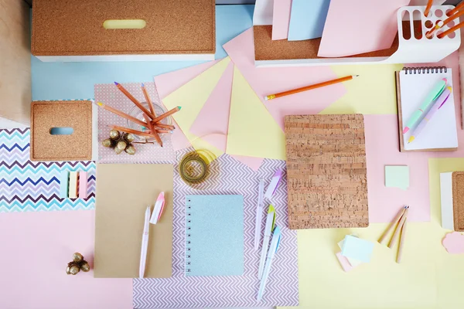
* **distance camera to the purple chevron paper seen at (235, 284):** 0.889 metres
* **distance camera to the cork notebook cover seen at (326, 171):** 0.872 metres
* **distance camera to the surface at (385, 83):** 0.893 metres
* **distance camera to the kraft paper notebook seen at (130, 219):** 0.880 metres
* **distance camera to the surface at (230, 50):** 0.891 metres
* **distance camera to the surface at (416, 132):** 0.873 metres
